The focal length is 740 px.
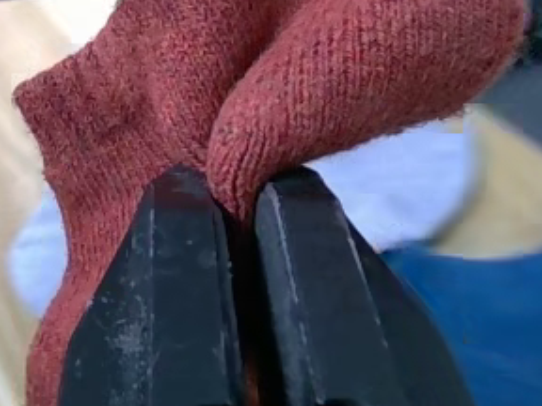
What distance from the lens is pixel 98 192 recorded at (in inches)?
4.98

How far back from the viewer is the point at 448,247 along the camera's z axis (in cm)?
27.6

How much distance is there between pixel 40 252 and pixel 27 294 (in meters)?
0.02

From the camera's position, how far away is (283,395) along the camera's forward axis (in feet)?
0.22

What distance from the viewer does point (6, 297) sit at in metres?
0.37

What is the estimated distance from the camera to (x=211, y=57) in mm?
103

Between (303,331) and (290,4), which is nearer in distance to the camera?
(303,331)

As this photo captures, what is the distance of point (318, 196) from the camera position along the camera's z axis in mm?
81

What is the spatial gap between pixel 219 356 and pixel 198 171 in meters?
0.03

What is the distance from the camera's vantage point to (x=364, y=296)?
0.229ft

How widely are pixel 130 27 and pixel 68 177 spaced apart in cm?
3.2

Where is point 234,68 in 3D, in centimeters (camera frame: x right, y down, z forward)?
(-0.5, -1.9, 10.3)

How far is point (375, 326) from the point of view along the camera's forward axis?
67mm

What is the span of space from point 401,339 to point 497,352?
7.91 inches

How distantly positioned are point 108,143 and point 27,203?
28.6 centimetres

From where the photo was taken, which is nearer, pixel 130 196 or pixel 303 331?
pixel 303 331

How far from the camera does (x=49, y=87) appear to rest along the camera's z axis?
122 millimetres

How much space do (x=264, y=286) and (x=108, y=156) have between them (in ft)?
0.19

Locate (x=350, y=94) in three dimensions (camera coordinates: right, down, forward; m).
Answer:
(0.009, -0.012, 0.084)

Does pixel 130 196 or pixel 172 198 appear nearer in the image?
pixel 172 198

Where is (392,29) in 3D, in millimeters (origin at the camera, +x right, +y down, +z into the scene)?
(13, -19, 82)
